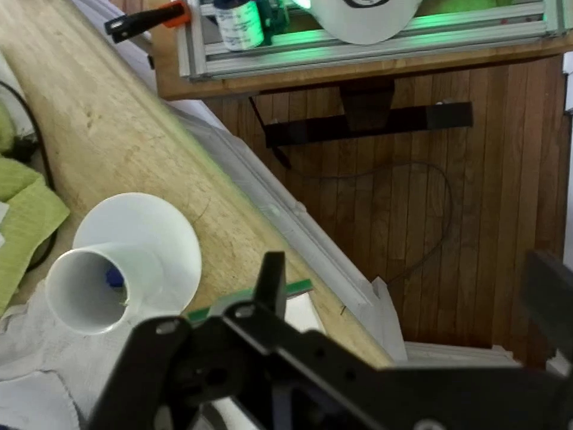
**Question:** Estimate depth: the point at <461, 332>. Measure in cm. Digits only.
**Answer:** 138.7

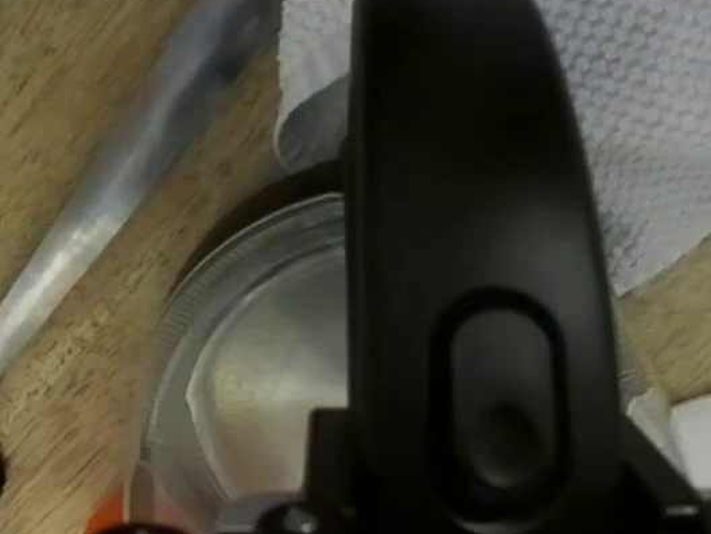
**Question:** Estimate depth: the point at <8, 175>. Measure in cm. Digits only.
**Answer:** 29.1

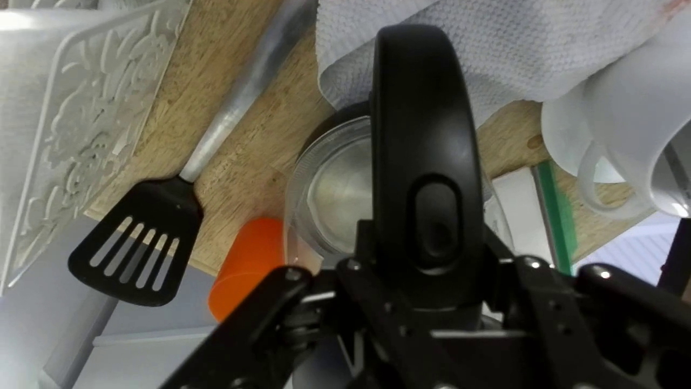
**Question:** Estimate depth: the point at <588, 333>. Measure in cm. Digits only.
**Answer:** 8.8

